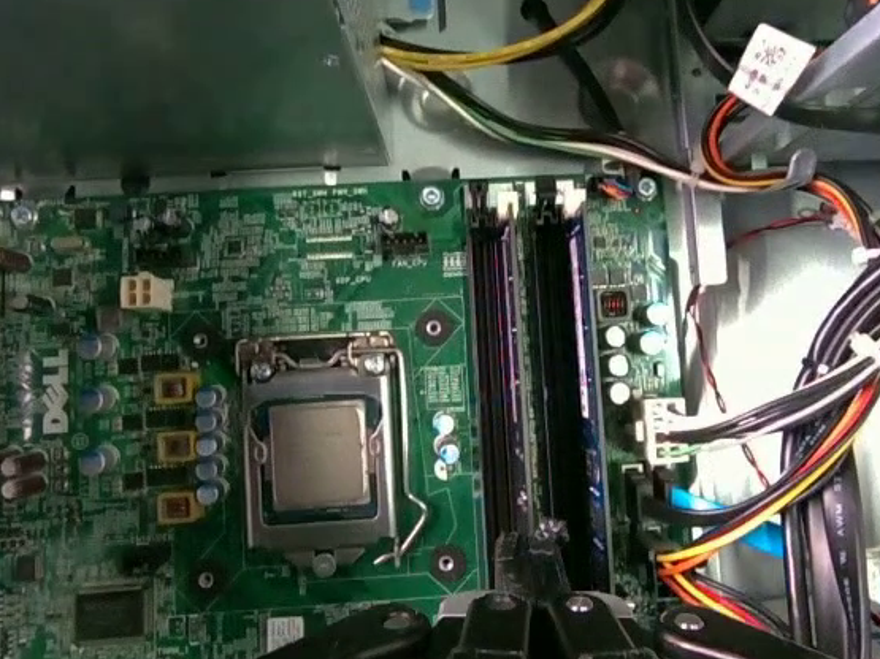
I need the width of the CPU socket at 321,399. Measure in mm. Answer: 46
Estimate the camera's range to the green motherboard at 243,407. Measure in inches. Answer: 7.8
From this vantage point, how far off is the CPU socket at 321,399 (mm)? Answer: 198
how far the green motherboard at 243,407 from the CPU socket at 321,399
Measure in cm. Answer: 2.5
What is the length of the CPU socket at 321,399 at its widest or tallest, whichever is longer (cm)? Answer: 6.7
